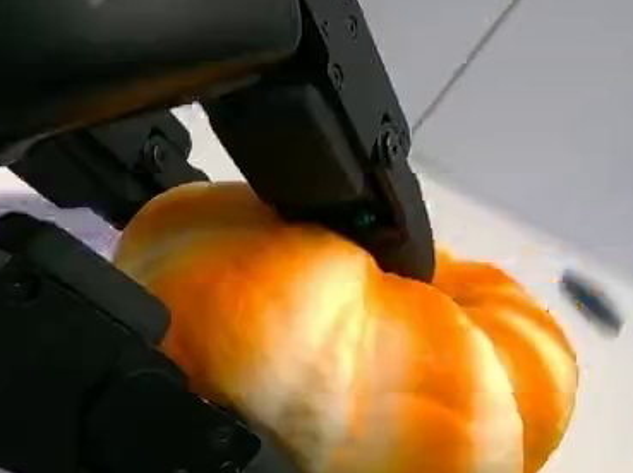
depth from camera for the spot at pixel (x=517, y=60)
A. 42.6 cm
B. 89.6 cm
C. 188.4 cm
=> A.
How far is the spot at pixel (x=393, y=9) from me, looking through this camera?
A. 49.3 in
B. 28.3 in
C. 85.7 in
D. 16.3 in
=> D.
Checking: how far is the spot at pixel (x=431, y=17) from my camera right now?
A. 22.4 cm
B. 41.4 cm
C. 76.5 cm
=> B.
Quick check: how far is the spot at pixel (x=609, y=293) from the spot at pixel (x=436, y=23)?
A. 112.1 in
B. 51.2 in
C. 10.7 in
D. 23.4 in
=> C.
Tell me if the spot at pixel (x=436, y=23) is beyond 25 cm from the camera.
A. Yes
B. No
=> A.
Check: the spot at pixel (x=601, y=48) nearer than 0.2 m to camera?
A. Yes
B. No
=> B.
